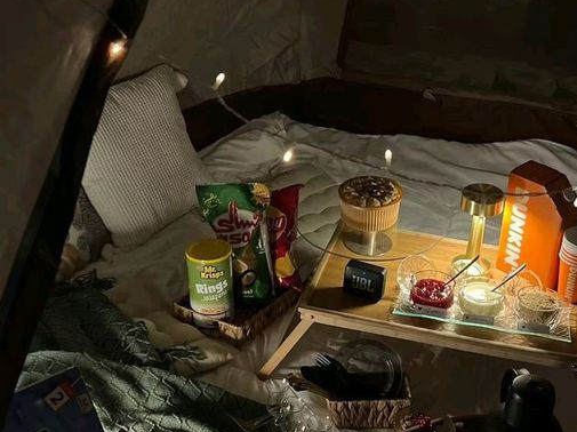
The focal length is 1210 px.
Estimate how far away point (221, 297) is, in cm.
245.1
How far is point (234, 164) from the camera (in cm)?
307.3
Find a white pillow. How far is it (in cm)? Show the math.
Position in the image: (142, 158)
Edges: (133, 245), (151, 69)
Apparent span = √((151 − 133)² + (245 − 69)²) = 177 px
Physical span ≈ 40.3 cm
Depth = focal length × physical span ÷ apparent span = 1210 × 40.3 ÷ 177 = 275.5 cm
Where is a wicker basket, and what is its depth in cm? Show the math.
Position in the image: (240, 318)
Edges: (175, 317), (291, 305)
Apparent span = √((291 − 175)² + (317 − 305)²) = 117 px
Physical span ≈ 24.1 cm
Depth = focal length × physical span ÷ apparent span = 1210 × 24.1 ÷ 117 = 249.2 cm
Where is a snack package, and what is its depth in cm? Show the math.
Position in the image: (241, 234)
Edges: (226, 183), (262, 302)
Apparent span = √((262 − 226)² + (302 − 183)²) = 124 px
Physical span ≈ 25.5 cm
Depth = focal length × physical span ÷ apparent span = 1210 × 25.5 ÷ 124 = 248.8 cm
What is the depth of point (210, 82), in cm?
319.0
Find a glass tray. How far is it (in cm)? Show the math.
Position in the image: (488, 324)
Edges: (394, 308), (570, 330)
Apparent span = √((570 − 394)² + (330 − 308)²) = 177 px
Physical span ≈ 33.4 cm
Depth = focal length × physical span ÷ apparent span = 1210 × 33.4 ÷ 177 = 228.3 cm
